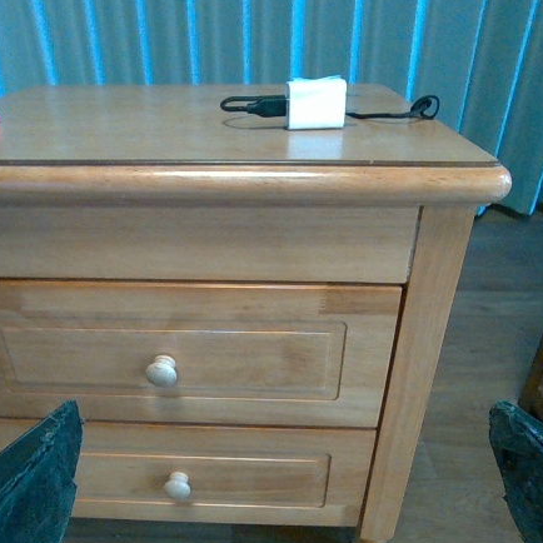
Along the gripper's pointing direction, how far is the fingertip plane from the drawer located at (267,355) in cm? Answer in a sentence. The drawer located at (267,355) is 25.8 centimetres ahead.
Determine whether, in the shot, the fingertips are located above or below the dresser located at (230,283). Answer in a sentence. In the shot, the fingertips are below the dresser located at (230,283).
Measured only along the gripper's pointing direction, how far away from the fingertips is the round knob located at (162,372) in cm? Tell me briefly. 24.3 centimetres.
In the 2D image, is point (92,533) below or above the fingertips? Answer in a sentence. Point (92,533) appears below the fingertips in the 2D image.
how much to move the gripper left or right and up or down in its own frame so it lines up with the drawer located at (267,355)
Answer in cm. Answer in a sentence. Move 1.7 centimetres right and 17.4 centimetres down.
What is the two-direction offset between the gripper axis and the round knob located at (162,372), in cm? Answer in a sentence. Move 6.8 centimetres left and 18.0 centimetres down.
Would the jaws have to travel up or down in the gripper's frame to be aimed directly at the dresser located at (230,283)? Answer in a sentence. It's down.
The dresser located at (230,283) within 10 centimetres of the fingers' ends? no
